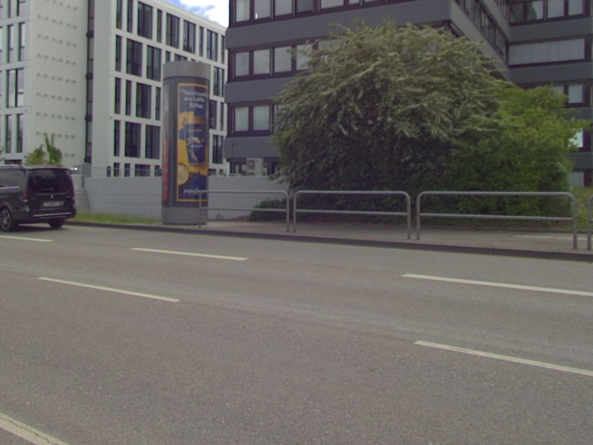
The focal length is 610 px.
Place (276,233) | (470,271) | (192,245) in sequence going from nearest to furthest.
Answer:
(470,271) → (192,245) → (276,233)

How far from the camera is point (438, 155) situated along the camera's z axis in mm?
17159

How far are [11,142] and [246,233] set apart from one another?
3725 centimetres

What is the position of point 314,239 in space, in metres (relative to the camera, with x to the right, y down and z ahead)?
(0.39, 0.36, 14.12)

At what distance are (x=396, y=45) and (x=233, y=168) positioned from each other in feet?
70.0

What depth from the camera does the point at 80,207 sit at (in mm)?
16730

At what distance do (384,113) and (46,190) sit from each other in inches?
370

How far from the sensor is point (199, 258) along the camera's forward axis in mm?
11034

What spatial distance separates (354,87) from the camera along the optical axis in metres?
16.4

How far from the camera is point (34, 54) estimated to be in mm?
44861

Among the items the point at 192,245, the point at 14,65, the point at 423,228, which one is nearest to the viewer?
the point at 192,245

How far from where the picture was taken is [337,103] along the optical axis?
16969 mm

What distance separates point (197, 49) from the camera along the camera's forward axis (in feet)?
195

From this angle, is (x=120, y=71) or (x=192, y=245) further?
(x=120, y=71)

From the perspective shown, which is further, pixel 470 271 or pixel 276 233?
pixel 276 233

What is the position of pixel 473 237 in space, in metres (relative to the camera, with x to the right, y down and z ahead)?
(3.70, 0.28, 13.50)

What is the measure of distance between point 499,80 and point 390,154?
3.45m

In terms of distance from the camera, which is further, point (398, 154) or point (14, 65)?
point (14, 65)

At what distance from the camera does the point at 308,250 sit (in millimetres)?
12228

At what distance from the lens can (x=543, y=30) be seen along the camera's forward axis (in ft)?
162

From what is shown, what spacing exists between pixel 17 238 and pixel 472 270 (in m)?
11.2

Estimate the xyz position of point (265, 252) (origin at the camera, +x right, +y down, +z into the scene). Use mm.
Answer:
(-616, 564, 11926)

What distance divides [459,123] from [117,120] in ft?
125
